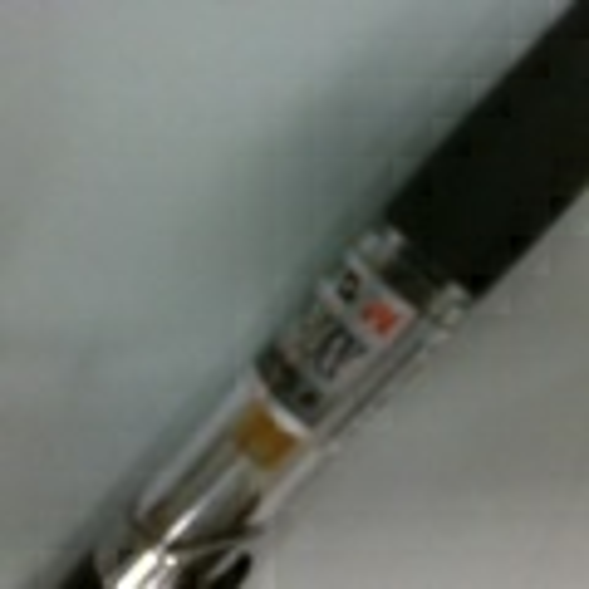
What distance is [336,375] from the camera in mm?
64

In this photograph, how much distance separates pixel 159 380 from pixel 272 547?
2.3cm

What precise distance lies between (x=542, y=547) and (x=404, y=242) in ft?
0.13

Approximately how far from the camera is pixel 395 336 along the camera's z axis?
2.45 inches

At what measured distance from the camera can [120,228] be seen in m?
0.07

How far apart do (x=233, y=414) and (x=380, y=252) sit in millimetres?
21

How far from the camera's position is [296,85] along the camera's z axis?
6.8 cm

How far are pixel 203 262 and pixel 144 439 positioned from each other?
2.1cm

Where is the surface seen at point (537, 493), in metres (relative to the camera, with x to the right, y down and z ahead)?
(0.023, 0.019, 0.080)

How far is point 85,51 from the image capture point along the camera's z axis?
0.224 feet

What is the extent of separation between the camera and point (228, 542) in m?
0.07

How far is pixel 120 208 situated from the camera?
0.07 meters

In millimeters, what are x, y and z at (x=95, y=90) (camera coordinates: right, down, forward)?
(-20, -21, 69)

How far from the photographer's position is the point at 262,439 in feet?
0.22

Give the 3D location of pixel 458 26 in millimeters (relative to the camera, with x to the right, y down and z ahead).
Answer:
(12, -26, 66)

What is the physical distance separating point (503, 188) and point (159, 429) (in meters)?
0.04

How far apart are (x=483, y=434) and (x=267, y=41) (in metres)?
0.04

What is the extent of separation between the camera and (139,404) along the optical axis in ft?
0.26
